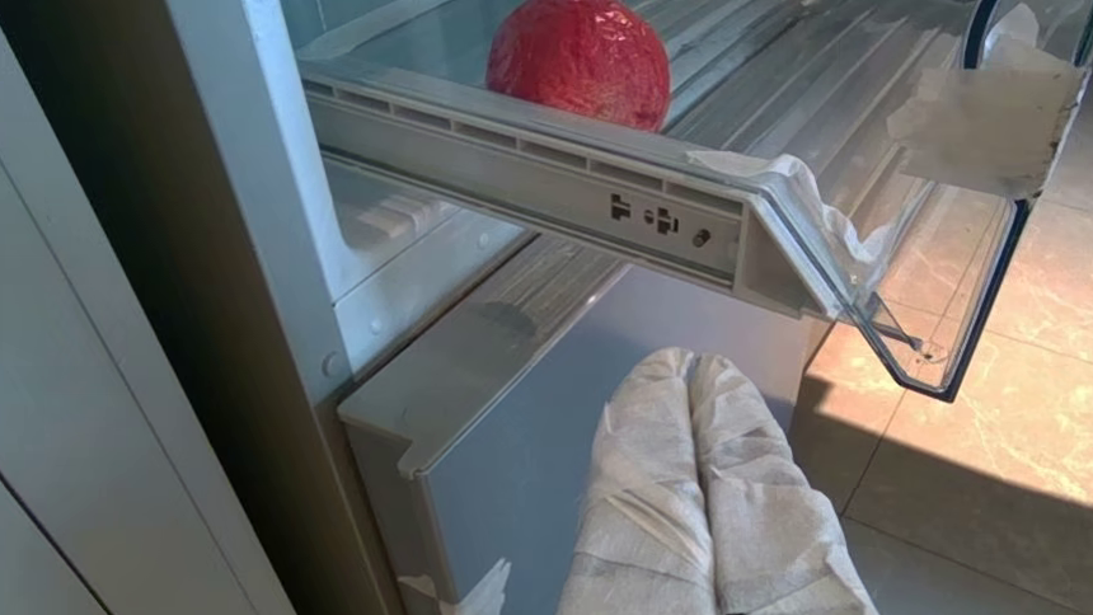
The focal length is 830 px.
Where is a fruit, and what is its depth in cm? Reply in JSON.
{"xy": [578, 56], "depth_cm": 31.6}
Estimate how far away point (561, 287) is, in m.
0.40
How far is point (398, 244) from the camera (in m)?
0.35
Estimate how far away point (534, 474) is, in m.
0.42
